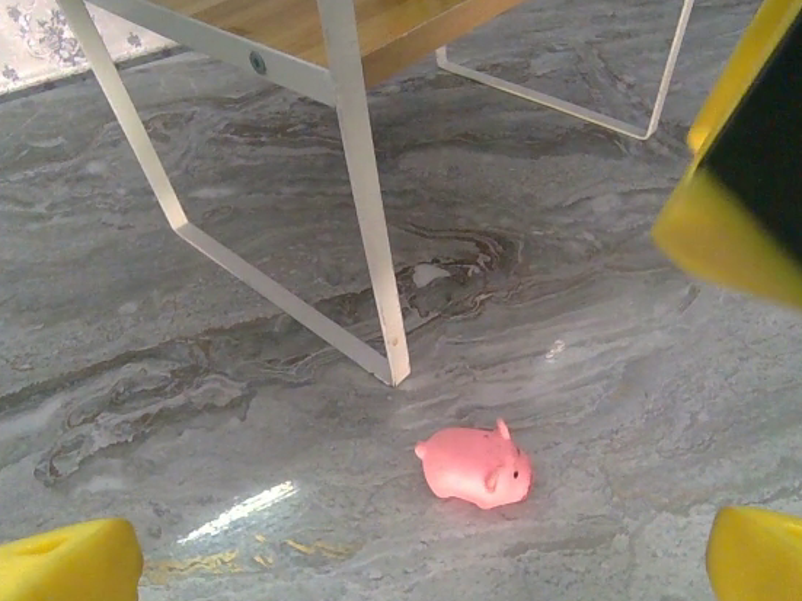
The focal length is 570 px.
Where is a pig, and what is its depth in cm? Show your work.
Position in the image: (476, 466)
Edge pixels: (426, 479), (526, 454)
Size in pixels = √((526 − 426)² + (479 − 454)²) = 103 px
Physical size ≈ 4.3 cm
Depth = focal length × physical size ÷ size in pixels = 570 × 4.3 ÷ 103 = 23.8 cm
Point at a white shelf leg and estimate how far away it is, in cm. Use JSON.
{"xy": [633, 131], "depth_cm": 42.7}
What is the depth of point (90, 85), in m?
0.537
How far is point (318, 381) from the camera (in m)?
0.295
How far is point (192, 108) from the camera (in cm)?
49.4
